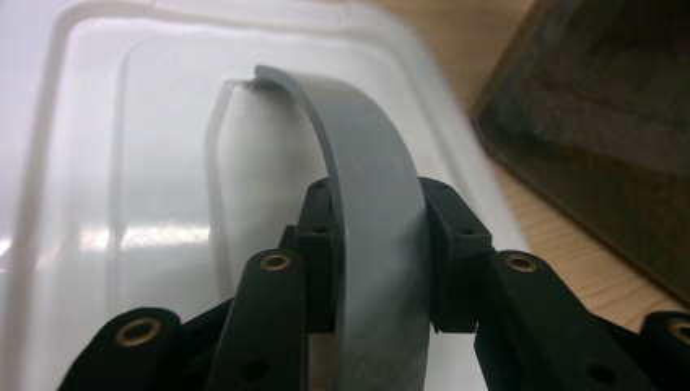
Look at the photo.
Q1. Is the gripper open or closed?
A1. The gripper is closed on the strip between its fingers.

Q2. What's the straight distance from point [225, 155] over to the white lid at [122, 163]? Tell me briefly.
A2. Straight line: 1.5in.

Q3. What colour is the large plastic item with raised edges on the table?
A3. White

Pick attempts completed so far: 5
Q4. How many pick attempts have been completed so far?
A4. 5 pick attempts have been completed so far.

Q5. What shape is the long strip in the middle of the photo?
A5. The strip is bent into a curved arch.

